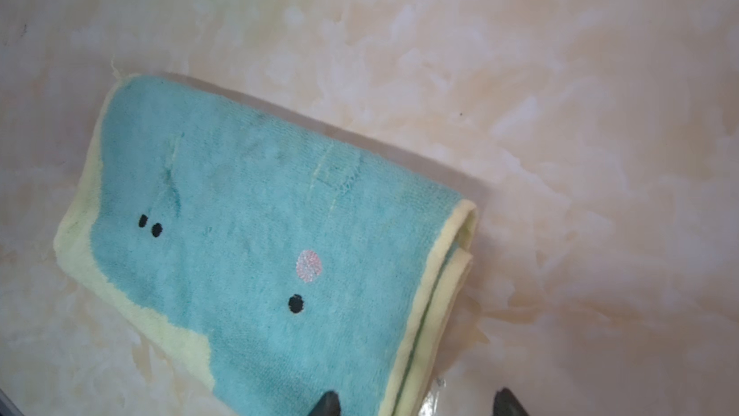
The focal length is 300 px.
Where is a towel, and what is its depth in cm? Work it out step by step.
Location: (278, 253)
Opposite edges: (212, 390), (310, 131)
Span in pixels = √((310 - 212)² + (390 - 131)²) = 277 px
True span ≈ 13.6 cm
Distance = focal length · true span / span in pixels = 300 · 13.6 / 277 = 14.7 cm
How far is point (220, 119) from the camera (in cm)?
16.5
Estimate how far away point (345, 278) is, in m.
0.133
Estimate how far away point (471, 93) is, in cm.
14.5
